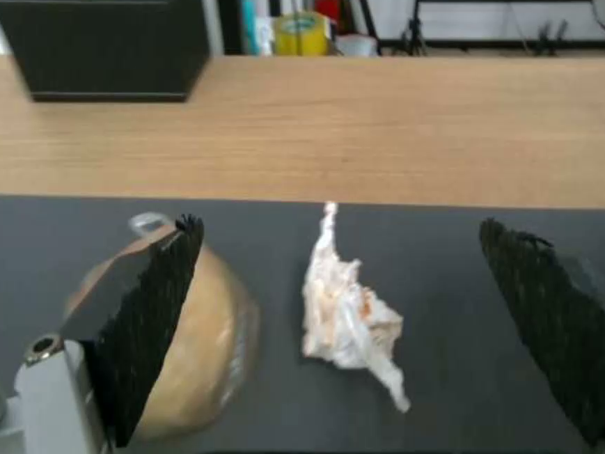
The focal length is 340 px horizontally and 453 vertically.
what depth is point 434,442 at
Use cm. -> Looks like 18.0 centimetres.
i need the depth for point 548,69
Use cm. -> Depth: 47.3 centimetres.
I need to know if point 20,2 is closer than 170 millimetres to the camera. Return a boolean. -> false
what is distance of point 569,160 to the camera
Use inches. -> That's 13.4 inches.
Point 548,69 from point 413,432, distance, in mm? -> Approximately 486 millimetres.
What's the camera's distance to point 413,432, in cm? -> 18.3 centimetres.
